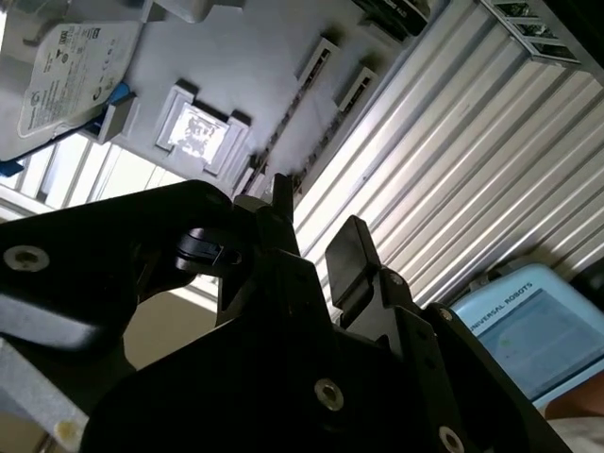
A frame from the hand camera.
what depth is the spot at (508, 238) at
approximately 37.9cm
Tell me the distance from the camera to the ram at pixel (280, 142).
approximately 31.2cm
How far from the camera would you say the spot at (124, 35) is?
approximately 23.9cm
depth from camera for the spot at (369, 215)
approximately 36.0cm
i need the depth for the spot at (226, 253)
approximately 10.3cm
